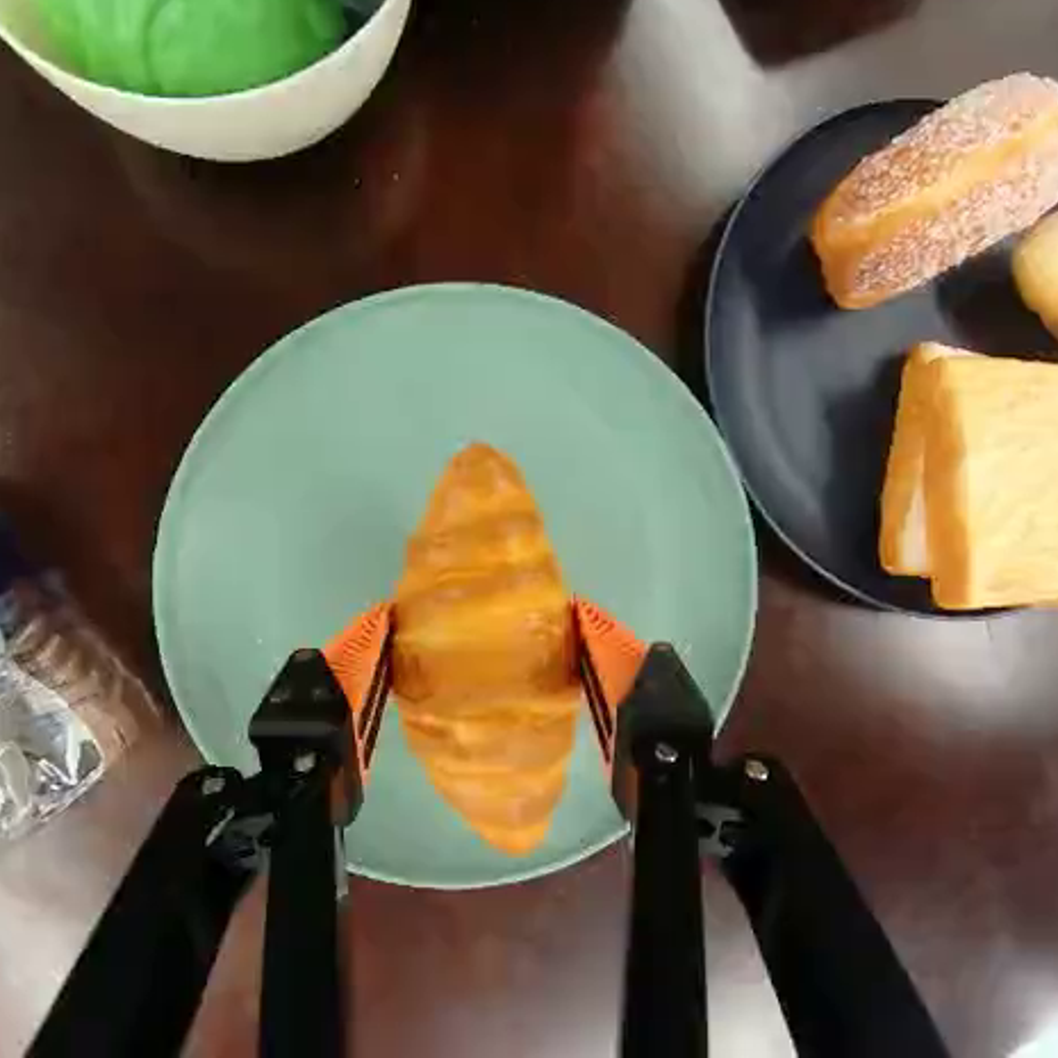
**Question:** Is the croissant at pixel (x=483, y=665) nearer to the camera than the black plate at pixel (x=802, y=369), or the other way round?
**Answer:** croissant

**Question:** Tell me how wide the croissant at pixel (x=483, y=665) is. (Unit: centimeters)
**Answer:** 6

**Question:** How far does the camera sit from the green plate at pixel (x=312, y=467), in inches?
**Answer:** 9

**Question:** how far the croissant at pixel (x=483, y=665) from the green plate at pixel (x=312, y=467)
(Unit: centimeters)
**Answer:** 12

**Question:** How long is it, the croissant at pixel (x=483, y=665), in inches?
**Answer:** 5

